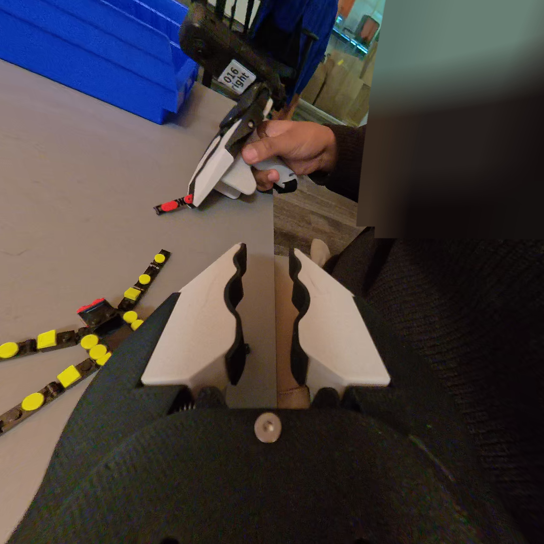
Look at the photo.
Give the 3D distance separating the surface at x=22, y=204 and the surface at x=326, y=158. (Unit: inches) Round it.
Best guess: 13 in.

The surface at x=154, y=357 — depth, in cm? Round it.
That's 7 cm.

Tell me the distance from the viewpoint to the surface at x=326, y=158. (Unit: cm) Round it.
Estimated at 32 cm.

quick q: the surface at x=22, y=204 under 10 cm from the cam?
no

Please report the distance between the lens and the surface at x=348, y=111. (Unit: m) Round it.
It's about 3.80 m away.

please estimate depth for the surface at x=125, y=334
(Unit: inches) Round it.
I'd estimate 5 in.

